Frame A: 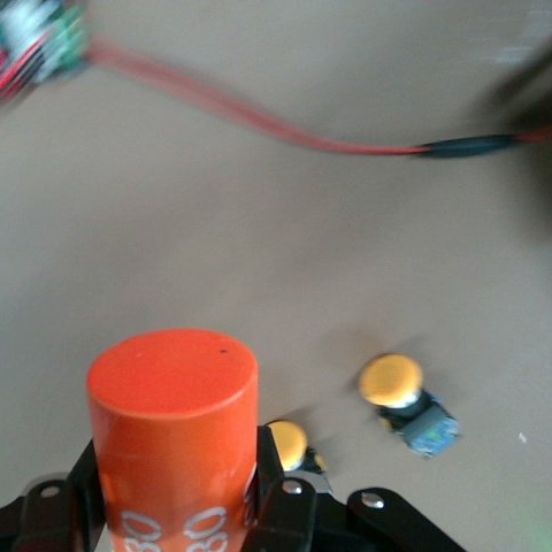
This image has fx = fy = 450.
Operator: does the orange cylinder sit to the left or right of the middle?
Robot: left
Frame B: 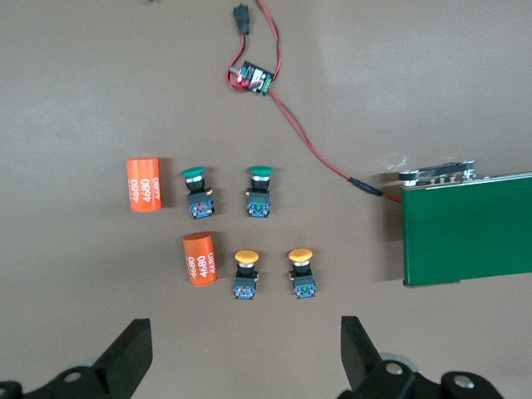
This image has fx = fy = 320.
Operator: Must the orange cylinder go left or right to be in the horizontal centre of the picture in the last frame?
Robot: right
